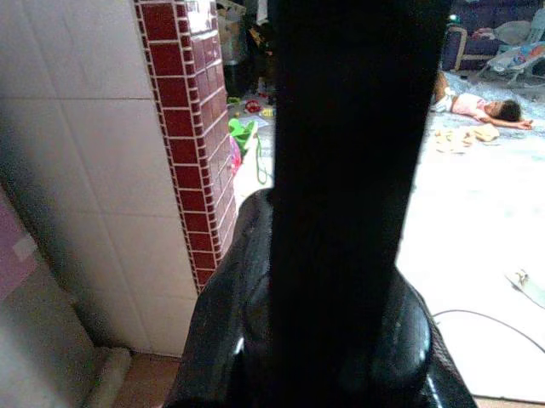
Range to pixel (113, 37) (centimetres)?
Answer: about 51.2cm
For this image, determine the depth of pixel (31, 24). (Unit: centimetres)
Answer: about 52.5cm
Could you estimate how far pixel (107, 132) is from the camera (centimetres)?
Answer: about 60.5cm
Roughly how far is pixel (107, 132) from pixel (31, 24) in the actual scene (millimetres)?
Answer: about 184mm
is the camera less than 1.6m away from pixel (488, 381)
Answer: yes
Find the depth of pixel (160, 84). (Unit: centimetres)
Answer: about 53.6cm
